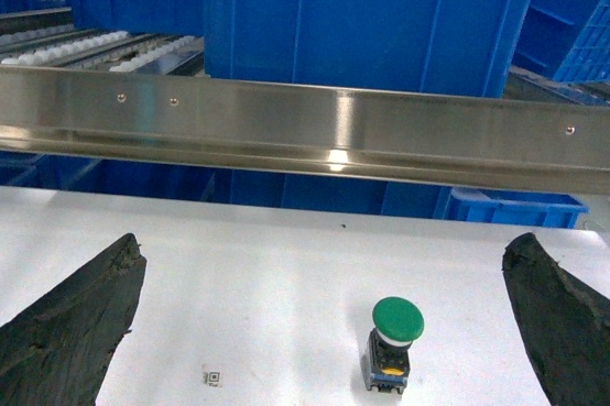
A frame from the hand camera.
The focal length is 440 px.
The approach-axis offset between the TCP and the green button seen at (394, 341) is 0.130 m.
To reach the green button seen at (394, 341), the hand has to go right.
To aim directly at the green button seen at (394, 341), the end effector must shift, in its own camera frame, down.
